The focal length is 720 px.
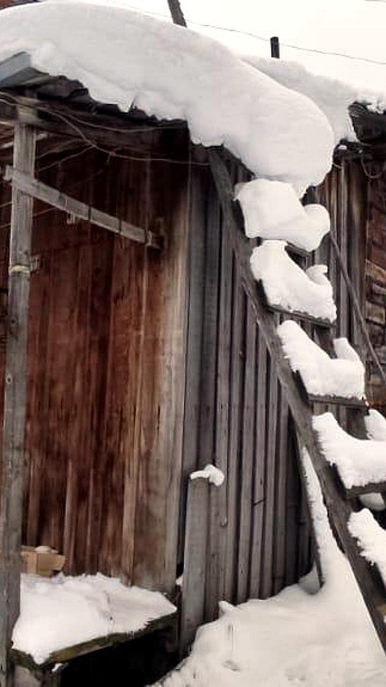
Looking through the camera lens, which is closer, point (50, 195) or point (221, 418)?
point (50, 195)

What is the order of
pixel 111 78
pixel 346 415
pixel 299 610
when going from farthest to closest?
pixel 346 415, pixel 299 610, pixel 111 78

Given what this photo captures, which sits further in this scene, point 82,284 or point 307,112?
point 82,284

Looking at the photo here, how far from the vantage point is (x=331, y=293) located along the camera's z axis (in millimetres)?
4672

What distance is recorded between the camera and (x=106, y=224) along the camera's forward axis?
15.9 ft

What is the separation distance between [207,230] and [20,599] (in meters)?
2.83

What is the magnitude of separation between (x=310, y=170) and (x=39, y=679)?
3.55 m

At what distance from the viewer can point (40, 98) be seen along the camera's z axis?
4.30 meters

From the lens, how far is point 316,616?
5.11 m

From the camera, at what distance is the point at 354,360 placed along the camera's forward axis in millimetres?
4777

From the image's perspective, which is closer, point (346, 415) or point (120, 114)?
point (120, 114)

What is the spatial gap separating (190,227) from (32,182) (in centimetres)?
133

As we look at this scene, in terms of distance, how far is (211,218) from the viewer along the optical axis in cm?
536

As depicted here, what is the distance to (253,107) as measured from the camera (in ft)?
15.4

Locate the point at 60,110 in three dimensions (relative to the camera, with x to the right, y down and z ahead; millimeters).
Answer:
(-810, -1422, 4379)

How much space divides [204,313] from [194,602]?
203 cm

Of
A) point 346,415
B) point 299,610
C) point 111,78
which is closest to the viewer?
point 111,78

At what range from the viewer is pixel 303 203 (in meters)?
6.22

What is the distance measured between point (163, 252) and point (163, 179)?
56cm

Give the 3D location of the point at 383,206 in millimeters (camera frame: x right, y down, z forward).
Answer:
(2012, -1444, 7594)

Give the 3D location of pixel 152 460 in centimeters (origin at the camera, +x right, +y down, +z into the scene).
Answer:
(-29, 83, 509)

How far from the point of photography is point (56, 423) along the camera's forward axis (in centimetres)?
583

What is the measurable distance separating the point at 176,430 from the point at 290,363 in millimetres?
1160
